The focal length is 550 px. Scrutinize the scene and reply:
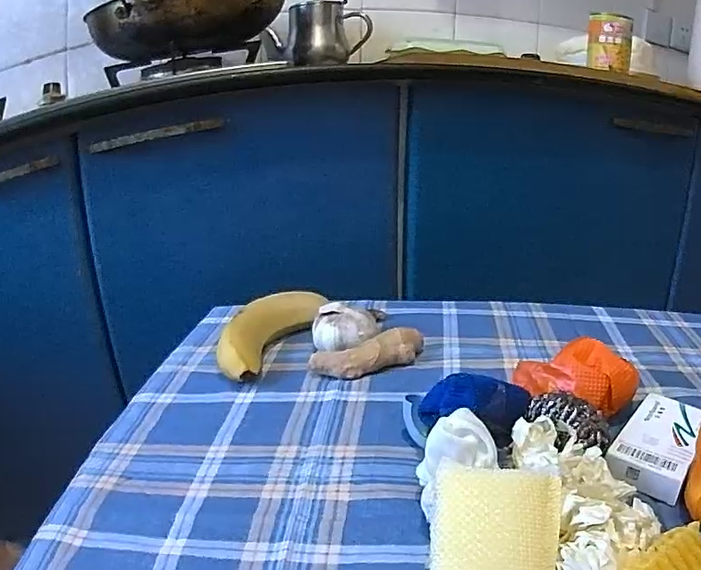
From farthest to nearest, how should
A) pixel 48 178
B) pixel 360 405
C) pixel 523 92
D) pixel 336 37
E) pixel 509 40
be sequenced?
pixel 509 40, pixel 336 37, pixel 523 92, pixel 48 178, pixel 360 405

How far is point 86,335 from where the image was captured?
634 mm

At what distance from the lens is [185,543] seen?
262mm

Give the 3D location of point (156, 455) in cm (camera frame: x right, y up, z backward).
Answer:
(-13.3, -10.3, -34.0)

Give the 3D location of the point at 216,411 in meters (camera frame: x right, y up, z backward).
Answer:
(-0.099, -0.086, -0.386)

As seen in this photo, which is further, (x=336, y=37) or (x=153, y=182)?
(x=336, y=37)

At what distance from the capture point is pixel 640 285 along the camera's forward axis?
79.3 cm

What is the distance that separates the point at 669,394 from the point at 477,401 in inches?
7.17

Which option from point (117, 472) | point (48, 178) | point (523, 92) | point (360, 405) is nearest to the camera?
point (117, 472)

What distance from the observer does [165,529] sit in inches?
10.74

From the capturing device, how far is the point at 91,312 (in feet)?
2.06

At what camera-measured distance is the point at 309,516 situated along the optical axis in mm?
276

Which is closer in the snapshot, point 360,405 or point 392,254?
point 360,405

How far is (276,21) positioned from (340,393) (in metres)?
0.86

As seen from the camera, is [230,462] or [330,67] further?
[330,67]

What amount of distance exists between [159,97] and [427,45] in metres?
0.64

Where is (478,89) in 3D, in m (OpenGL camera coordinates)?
(0.143, 0.247, -0.642)

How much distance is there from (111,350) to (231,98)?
32.8 centimetres

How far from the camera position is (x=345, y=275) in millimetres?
692

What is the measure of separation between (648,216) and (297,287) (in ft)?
1.72

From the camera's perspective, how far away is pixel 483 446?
243 mm

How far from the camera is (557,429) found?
0.897ft

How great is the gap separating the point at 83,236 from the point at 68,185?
0.06 meters
